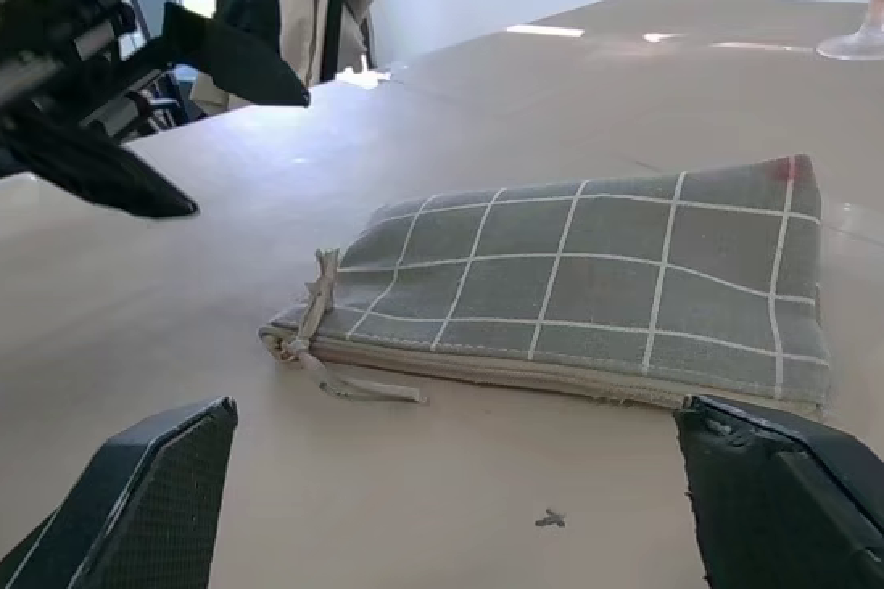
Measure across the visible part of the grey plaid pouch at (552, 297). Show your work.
True size ≈ 21.7 cm
Endpoints: (284, 311), (816, 285)
Apparent size = √((816 − 284)² + (311 − 285)²) = 533 px
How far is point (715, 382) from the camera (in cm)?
20.5
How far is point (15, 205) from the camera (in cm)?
54.2
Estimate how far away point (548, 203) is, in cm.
26.8
